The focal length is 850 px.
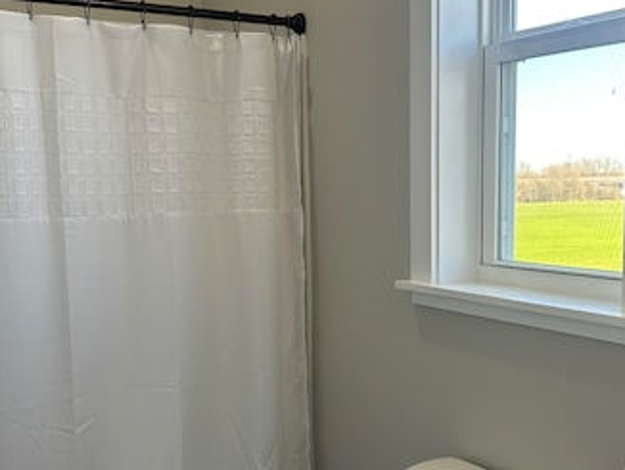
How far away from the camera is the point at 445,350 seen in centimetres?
192

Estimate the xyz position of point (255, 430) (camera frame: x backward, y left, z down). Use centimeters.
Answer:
(-235, 16, 55)

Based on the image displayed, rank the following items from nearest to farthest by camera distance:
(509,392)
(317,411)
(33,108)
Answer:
(509,392), (33,108), (317,411)

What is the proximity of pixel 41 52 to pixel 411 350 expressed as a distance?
44.4 inches

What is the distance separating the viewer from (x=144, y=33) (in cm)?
219

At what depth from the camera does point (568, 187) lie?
5.66 ft

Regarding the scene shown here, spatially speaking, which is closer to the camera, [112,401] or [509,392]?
[509,392]

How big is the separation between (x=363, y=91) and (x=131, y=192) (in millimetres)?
639

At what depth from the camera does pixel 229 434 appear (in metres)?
2.33

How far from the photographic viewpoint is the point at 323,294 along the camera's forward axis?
7.94 ft

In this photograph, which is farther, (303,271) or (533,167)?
(303,271)

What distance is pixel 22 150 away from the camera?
2.07m

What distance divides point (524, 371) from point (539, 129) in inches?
20.2

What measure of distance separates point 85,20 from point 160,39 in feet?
0.60

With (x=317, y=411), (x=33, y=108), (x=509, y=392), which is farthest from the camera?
(x=317, y=411)

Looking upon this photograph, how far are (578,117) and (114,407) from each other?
1339mm

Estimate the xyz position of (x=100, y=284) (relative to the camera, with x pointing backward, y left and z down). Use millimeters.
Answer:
(-2163, 533, 128)

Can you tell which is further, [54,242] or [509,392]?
[54,242]

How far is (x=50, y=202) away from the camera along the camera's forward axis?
211 cm

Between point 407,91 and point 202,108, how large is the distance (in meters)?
0.58

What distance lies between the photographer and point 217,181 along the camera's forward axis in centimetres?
230

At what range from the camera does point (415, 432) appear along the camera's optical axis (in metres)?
2.05

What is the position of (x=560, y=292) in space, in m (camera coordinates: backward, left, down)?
(-1.73, -0.51, 0.12)
